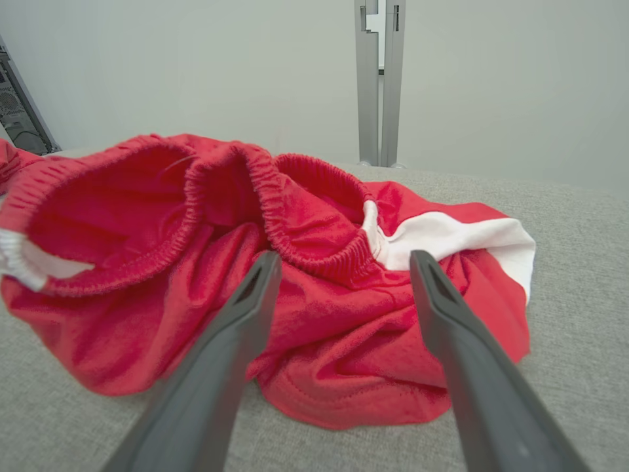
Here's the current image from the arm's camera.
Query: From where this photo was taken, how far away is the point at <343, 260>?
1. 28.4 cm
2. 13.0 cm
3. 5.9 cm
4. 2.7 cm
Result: 2
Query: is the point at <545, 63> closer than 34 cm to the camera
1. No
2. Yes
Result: 1
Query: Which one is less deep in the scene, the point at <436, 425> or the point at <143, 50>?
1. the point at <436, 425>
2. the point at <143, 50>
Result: 1
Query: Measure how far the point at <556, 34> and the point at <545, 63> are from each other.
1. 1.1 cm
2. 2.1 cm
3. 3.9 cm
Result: 3
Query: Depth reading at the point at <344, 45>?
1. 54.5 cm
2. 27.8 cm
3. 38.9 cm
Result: 1
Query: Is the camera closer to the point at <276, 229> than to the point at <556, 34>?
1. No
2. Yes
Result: 2
